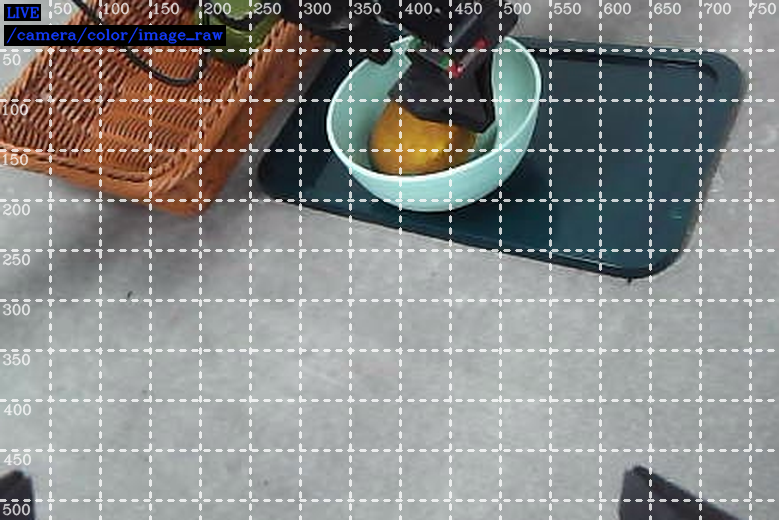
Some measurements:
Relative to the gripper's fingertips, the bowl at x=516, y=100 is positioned 10.8 cm right, 1.5 cm up and 35.9 cm forward.
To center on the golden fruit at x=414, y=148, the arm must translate right.
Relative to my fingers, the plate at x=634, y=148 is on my right.
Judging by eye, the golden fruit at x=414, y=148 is 44.9 cm from the camera.
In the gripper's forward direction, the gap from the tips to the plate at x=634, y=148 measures 35.3 cm.
